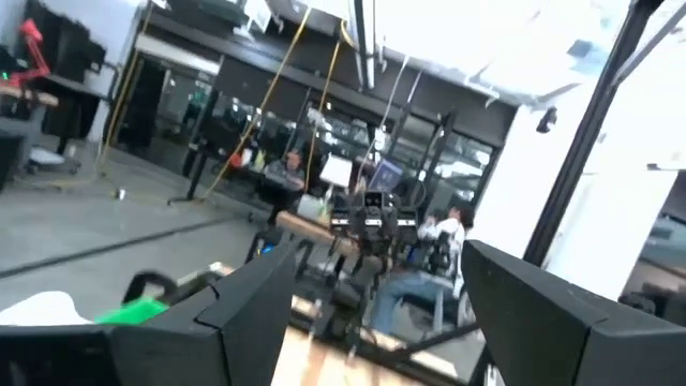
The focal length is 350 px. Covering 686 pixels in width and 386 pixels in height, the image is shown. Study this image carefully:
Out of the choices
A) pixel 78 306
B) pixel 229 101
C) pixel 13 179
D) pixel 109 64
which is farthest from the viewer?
pixel 229 101

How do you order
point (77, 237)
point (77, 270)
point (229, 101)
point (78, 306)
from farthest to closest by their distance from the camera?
point (229, 101), point (77, 237), point (77, 270), point (78, 306)

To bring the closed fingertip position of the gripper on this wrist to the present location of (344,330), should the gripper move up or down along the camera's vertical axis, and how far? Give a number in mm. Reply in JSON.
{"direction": "down", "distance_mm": 322}

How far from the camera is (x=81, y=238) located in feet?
8.411

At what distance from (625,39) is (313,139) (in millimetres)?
4131

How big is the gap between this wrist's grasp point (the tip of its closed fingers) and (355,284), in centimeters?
79.3

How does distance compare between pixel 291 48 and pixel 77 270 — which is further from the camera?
pixel 291 48

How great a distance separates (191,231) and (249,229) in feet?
3.168

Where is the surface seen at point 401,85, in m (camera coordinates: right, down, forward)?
(0.779, -1.576, 4.911)

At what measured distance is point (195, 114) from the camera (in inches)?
180.12

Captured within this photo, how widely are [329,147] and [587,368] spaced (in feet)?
15.691

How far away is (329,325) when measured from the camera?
34.74 inches

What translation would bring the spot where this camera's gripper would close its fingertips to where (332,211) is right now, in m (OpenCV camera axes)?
(-0.039, 0.014, 0.646)

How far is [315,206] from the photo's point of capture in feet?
8.562

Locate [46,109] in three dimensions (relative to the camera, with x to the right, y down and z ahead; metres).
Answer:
(-2.742, -0.793, 3.140)

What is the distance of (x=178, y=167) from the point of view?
453.9cm

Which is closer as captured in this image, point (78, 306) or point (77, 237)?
point (78, 306)

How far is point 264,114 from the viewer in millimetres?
4657

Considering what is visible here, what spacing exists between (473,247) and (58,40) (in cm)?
440.5

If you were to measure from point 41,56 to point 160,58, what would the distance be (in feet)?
5.421

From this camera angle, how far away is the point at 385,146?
4.883 meters

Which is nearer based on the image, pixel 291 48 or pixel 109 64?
pixel 109 64

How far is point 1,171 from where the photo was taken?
2.595 m

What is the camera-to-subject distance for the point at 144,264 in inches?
103.67

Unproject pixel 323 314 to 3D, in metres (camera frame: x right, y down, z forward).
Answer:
(-0.062, 0.315, 0.925)

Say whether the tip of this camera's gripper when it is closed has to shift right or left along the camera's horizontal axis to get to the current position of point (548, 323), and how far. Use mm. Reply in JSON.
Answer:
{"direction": "right", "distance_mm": 29}

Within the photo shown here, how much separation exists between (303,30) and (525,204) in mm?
3847
